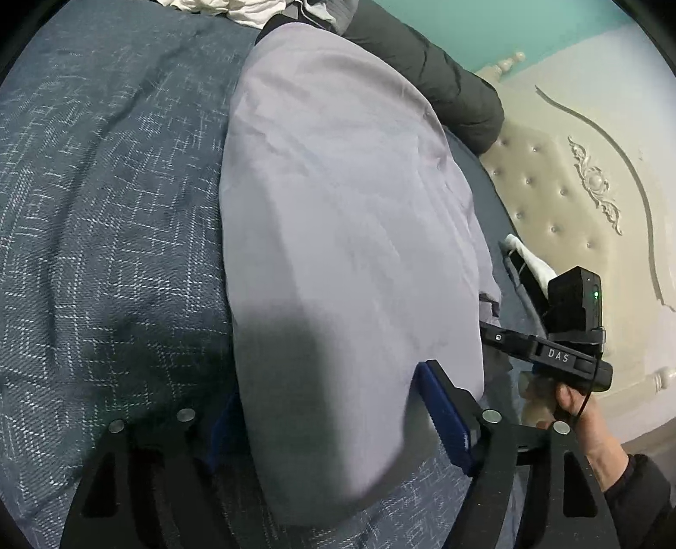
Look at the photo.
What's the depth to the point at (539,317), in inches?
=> The depth is 17.1 inches.
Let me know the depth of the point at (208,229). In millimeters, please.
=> Around 107 millimeters.
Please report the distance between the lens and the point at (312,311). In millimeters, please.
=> Depth: 97 millimeters.
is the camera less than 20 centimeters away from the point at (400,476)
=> Yes
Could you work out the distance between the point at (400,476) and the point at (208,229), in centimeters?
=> I'd say 15.0 centimeters.
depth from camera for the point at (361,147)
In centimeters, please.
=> That's 16.0 centimeters.
